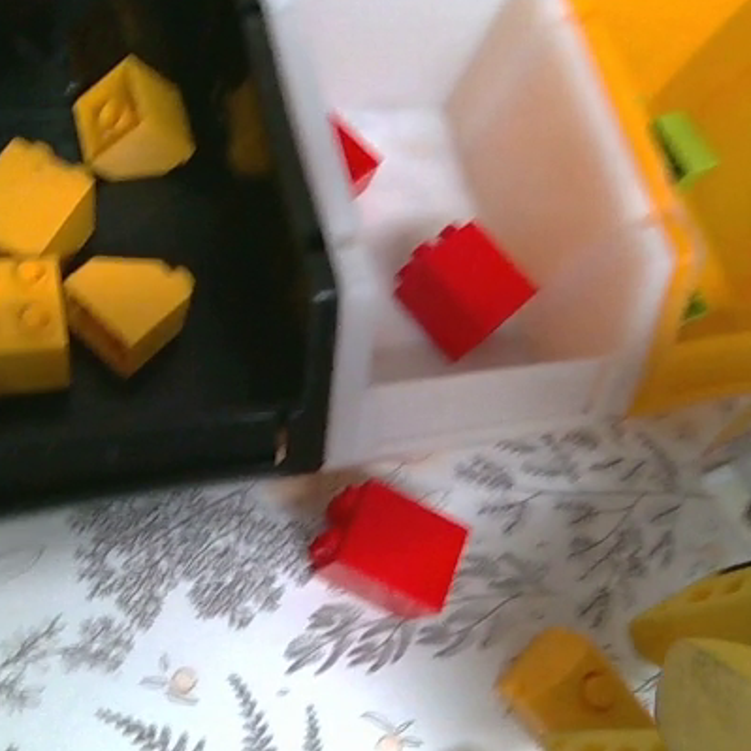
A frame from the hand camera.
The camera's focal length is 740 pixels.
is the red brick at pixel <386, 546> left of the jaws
no
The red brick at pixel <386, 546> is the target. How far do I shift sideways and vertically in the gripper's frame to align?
right by 3.3 cm and down by 7.2 cm
